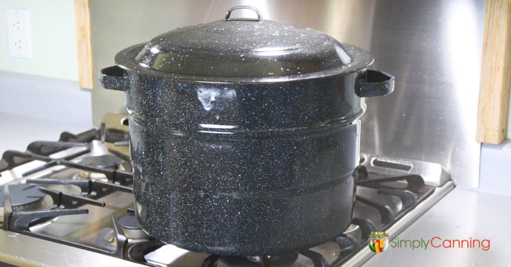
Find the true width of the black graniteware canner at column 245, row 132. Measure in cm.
32.8 cm
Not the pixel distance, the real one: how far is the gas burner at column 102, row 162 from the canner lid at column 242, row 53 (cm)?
58.1 cm
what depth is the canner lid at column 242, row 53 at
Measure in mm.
1382 mm
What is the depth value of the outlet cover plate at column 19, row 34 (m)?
2.252 m
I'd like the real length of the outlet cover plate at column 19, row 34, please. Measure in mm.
112 mm
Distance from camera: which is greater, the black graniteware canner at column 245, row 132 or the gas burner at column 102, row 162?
The gas burner
